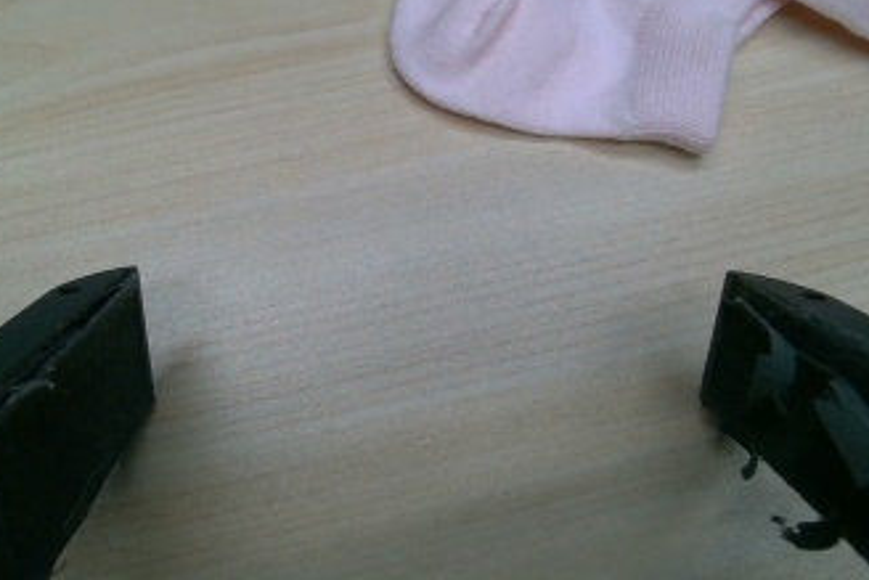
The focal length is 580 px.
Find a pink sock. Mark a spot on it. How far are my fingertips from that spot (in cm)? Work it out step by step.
Where the fingertips would meet: at (422, 300), depth ≈ 11.4 cm
Pink sock: at (565, 41), depth ≈ 13.2 cm
Ahead = object depth - fingertip depth = 13.2 - 11.4 = 1.8 cm
Right of the fingertips ≈ 3.4 cm
Down from the fingertips ≈ -5.8 cm
Total distance = √(ahead² + right² + down²) = √(1.8² + 3.4² + (-5.8)²) = 7.0 cm
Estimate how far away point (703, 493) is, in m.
0.094
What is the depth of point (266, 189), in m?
0.120
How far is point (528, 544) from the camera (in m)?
0.092
